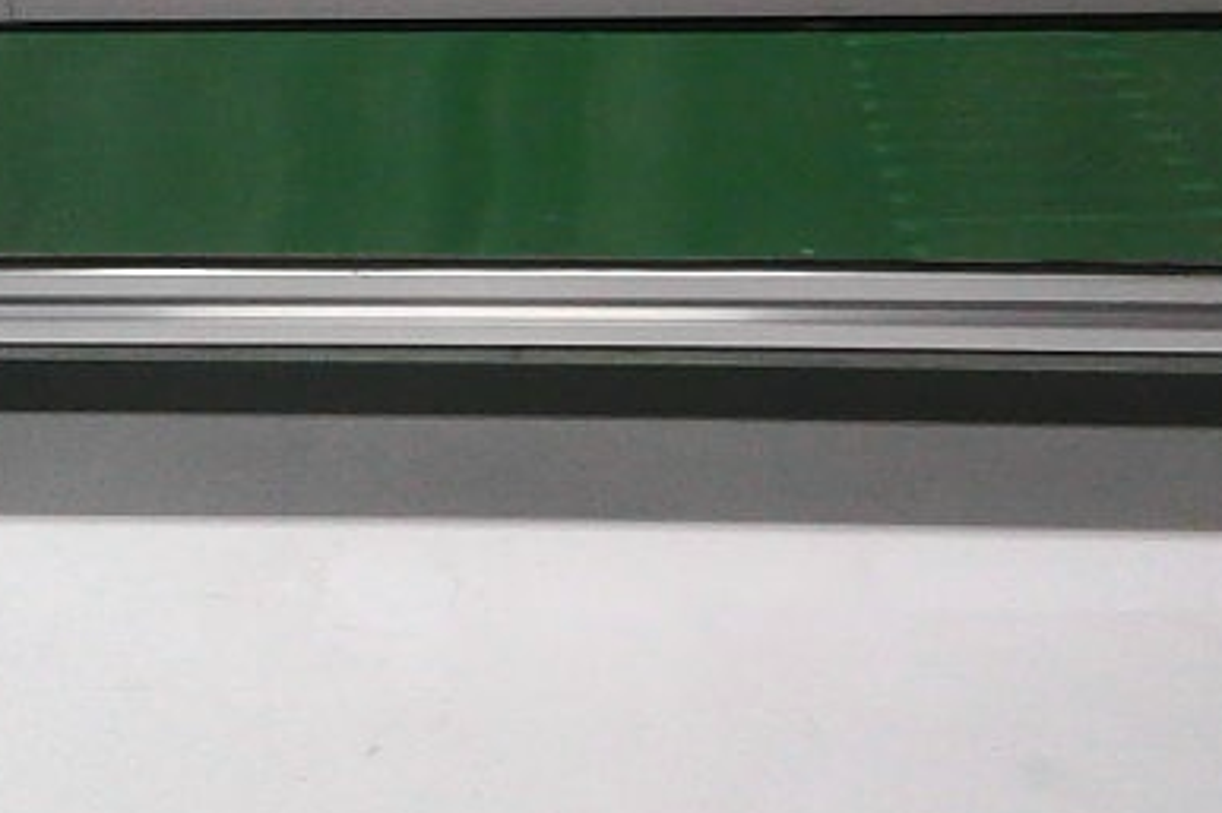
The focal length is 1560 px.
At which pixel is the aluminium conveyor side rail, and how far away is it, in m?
(397, 311), 0.367 m
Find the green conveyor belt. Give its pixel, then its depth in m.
(1217, 147), 0.404 m
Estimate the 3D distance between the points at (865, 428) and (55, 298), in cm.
20.7
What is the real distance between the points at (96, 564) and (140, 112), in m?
0.130
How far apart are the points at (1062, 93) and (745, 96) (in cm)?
8.9
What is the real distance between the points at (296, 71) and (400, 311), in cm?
12.2
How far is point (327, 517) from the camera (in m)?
0.381
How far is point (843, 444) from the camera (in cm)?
40.3
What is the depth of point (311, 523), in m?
0.379
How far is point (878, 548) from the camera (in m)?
0.366
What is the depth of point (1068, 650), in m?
0.334
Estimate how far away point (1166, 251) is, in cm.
35.3
